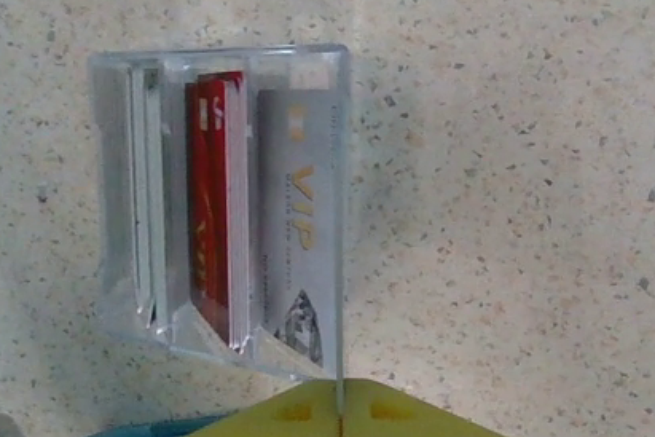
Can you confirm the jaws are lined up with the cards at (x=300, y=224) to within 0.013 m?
No.
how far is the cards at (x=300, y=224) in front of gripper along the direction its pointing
About 105 mm.
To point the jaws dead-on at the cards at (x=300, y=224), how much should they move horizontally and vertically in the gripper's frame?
12 mm left, then 29 mm down.
